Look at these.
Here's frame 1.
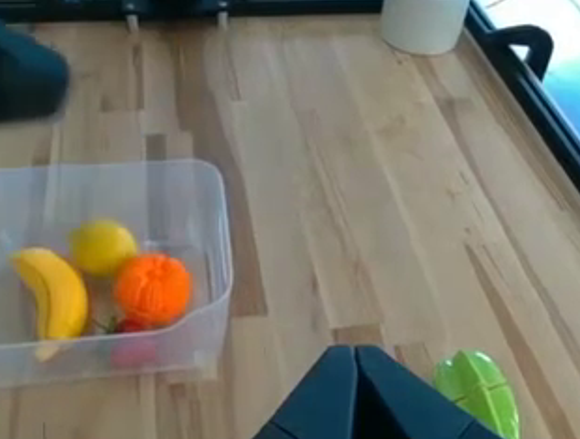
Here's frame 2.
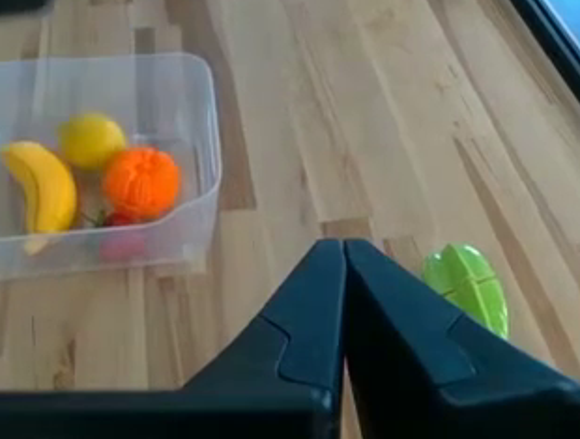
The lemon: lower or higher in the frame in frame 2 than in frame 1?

Higher.

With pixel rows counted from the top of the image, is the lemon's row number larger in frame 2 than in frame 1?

No.

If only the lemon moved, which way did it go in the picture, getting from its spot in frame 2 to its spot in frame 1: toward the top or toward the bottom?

Toward the bottom.

